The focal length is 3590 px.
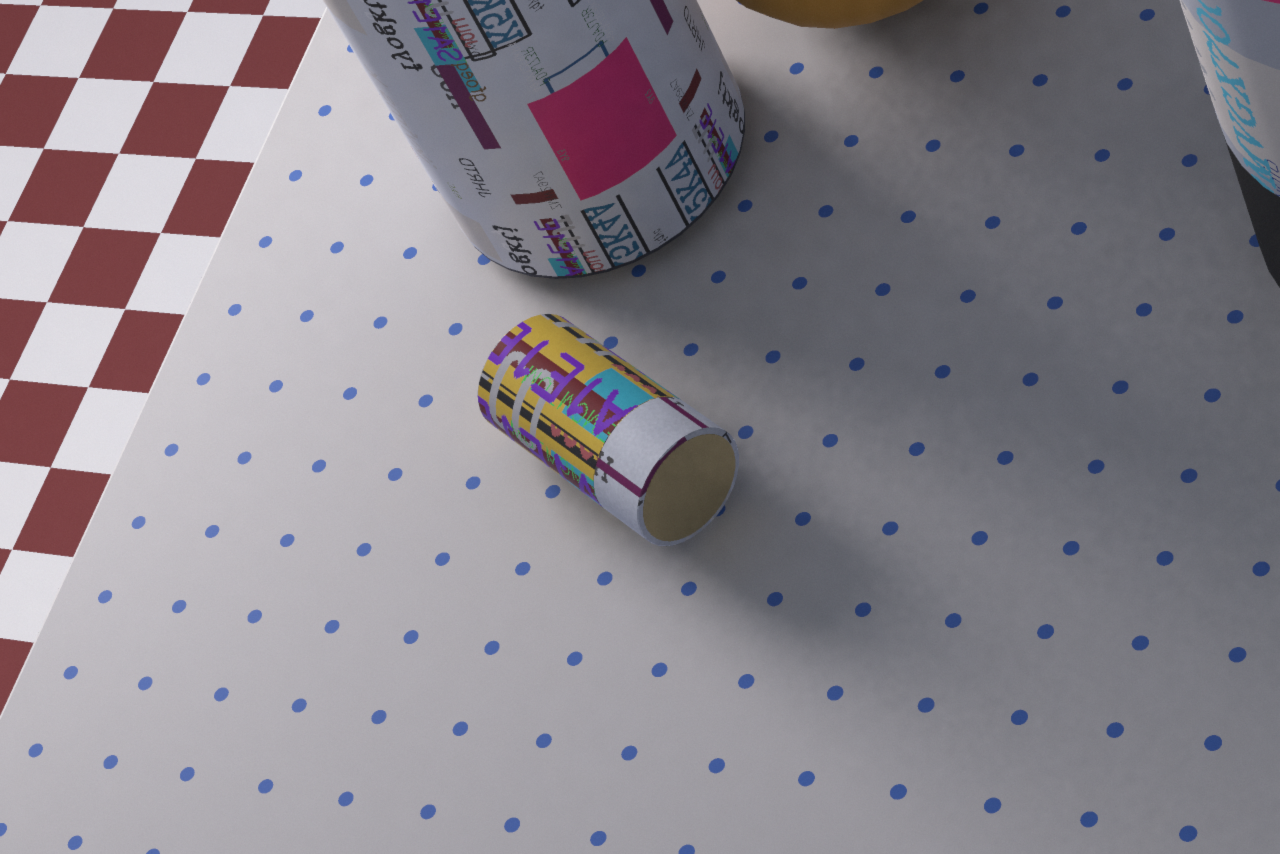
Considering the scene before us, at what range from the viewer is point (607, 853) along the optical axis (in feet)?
2.181

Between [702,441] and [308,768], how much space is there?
0.330 feet

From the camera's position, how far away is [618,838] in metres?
0.666

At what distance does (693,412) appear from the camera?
69.1cm

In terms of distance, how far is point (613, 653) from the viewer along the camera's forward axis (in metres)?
0.690

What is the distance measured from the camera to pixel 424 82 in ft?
2.286

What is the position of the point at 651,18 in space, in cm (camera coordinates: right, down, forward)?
(0.2, -8.0, 70.5)

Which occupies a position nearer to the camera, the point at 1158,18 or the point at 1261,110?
the point at 1261,110

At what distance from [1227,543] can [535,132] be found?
15.8 centimetres

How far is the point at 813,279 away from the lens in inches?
28.61

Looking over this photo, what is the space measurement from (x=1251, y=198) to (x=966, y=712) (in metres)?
0.109

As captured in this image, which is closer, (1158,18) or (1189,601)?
(1189,601)

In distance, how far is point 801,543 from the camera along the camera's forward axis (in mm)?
690

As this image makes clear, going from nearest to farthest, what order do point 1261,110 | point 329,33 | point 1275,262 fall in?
point 1261,110 → point 1275,262 → point 329,33

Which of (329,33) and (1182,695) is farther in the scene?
(329,33)

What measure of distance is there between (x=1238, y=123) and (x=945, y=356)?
0.293ft

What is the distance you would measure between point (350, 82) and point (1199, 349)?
0.218 metres

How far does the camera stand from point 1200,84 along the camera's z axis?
72.2 centimetres

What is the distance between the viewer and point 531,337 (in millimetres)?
708

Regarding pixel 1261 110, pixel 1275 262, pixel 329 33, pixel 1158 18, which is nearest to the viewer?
pixel 1261 110

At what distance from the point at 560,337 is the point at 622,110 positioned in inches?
1.84

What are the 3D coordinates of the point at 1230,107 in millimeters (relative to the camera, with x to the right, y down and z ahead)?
(105, -57, 638)

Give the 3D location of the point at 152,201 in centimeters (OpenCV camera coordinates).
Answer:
(-24.3, -11.2, 178.5)
